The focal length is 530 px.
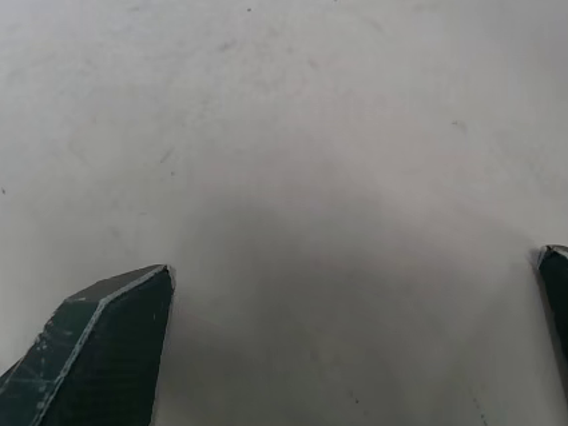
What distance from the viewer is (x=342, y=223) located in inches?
4.31

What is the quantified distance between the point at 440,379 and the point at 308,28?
0.305 feet

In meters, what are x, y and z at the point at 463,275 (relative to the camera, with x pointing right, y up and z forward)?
(0.035, -0.012, 0.102)

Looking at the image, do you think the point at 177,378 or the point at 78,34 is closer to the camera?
the point at 177,378

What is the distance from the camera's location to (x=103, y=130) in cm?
12.5

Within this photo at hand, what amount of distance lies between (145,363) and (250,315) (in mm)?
24

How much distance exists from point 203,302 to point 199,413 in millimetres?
21

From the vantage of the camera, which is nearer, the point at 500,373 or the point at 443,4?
the point at 500,373

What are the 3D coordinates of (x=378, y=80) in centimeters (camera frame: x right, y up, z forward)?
(2.3, 3.2, 12.9)

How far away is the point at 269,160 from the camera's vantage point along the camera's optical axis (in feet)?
0.39

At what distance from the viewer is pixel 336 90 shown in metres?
0.13

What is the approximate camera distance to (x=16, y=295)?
0.346ft

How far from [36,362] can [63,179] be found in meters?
0.06

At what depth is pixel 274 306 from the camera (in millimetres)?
101

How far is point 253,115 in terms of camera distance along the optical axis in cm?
12.6

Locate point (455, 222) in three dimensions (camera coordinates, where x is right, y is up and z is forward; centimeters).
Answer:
(3.6, -0.2, 10.8)

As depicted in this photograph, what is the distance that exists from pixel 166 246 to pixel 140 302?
0.091ft

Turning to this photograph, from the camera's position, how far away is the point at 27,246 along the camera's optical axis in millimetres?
111

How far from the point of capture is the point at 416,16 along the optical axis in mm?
139

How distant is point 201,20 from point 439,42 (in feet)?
0.20
